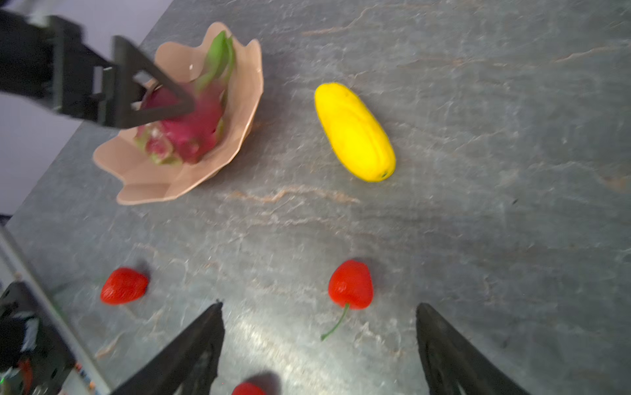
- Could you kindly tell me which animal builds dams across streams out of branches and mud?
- The beaver
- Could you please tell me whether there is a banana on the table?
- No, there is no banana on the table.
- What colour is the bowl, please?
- Pale peach
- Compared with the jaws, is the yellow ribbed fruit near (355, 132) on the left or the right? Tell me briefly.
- The yellow ribbed fruit near (355, 132)? right.
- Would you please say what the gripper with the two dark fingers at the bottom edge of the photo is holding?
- Nothing
